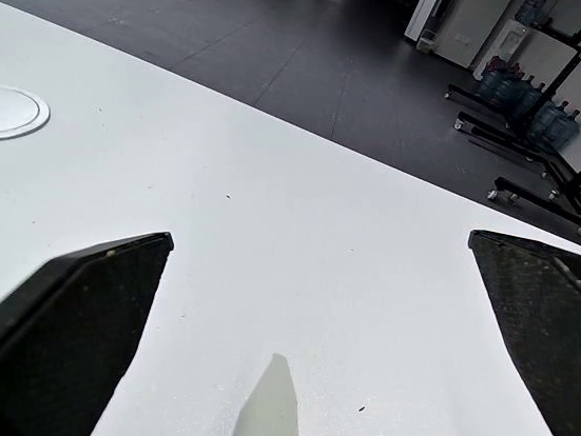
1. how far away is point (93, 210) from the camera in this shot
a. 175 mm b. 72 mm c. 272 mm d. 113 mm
a
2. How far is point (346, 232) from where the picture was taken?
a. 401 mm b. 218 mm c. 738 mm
b
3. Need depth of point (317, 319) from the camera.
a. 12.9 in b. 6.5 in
b
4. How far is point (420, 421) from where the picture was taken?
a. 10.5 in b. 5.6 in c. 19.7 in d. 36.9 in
b
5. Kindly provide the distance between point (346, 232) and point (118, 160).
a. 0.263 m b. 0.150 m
b
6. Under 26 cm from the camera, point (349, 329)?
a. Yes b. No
a
